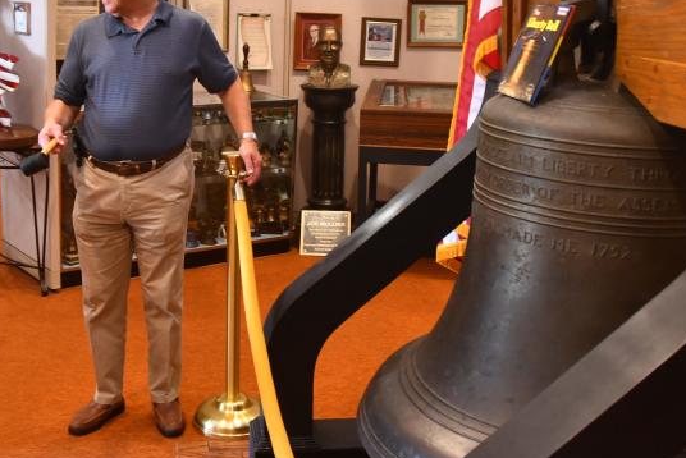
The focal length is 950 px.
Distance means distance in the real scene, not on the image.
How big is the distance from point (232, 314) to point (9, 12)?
2801 mm

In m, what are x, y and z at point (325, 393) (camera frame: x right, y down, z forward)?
(-0.08, 0.71, 4.20)

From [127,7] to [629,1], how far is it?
2.22 meters

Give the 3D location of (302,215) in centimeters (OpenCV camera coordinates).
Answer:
(-13, -4, 310)

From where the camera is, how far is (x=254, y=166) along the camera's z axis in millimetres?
3330

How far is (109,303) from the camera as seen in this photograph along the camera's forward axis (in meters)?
3.61

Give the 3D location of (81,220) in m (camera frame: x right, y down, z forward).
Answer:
(-0.97, -0.03, 3.49)

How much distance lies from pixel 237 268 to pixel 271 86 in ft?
10.4

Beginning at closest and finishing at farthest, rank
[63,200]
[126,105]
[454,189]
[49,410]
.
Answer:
[454,189], [126,105], [49,410], [63,200]

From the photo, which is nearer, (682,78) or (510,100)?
(682,78)

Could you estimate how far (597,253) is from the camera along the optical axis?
1.62 metres

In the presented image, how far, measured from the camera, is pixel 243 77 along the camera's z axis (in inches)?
240

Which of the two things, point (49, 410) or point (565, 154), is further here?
point (49, 410)

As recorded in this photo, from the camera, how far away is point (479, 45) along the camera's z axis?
98.9 inches

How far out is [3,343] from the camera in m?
4.61

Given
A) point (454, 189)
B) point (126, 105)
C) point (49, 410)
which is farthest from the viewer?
point (49, 410)

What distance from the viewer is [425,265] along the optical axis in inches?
242

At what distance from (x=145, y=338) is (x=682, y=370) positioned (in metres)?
3.73

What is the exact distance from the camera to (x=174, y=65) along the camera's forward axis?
3358 mm

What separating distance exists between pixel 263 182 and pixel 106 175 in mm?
2824

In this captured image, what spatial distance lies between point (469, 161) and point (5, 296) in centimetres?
383

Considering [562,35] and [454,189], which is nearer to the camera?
[562,35]

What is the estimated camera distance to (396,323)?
5.11 m
